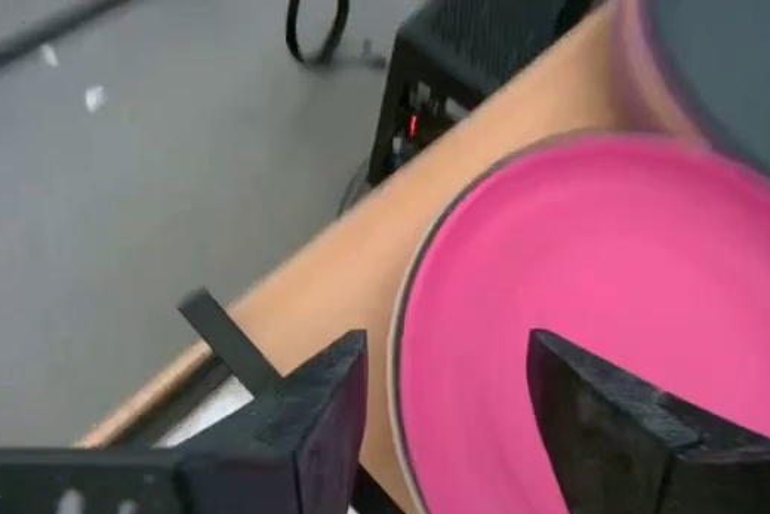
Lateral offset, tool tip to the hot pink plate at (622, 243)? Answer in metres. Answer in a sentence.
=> In the left-right direction, the hot pink plate at (622, 243) is displaced from the claw by 0.093 metres right.
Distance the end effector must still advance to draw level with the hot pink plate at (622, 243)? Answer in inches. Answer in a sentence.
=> Along where the gripper points, the separation between its tips and the hot pink plate at (622, 243) is 5.0 inches.
